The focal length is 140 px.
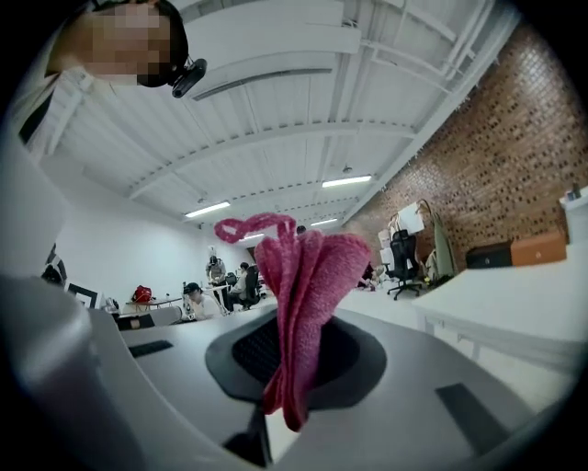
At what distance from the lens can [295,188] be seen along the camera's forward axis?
3.480 metres

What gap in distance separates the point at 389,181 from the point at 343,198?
1.946m

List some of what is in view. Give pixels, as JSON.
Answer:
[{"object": "cloth", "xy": [299, 304]}]

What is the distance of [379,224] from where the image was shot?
12.484 feet

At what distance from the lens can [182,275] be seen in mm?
2997

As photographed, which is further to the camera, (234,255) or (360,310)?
(234,255)

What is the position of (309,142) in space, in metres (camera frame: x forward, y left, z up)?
(2.148, -0.199, 1.622)

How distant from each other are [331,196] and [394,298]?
3.533 m

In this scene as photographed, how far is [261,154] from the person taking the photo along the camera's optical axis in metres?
2.210

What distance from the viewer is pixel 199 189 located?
266.3 cm

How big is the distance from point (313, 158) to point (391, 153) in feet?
6.194

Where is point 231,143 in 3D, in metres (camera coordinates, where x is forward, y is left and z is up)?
(1.744, 0.989, 1.385)

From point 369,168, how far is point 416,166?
49.54 inches

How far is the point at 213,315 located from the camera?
1577mm

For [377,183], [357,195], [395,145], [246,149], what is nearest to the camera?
[246,149]

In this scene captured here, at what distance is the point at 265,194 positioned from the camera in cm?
347.2

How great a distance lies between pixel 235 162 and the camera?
2234mm

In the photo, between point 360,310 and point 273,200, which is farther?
point 273,200
